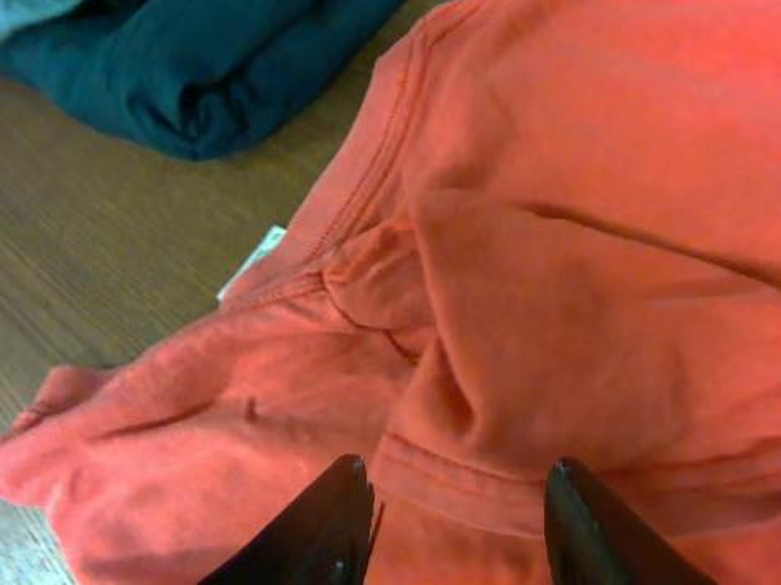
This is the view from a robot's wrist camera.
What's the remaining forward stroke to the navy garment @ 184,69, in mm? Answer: About 127 mm.
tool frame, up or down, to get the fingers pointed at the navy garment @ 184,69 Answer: It's up.
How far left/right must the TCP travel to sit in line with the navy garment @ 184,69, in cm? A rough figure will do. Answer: From here, 10 cm left.
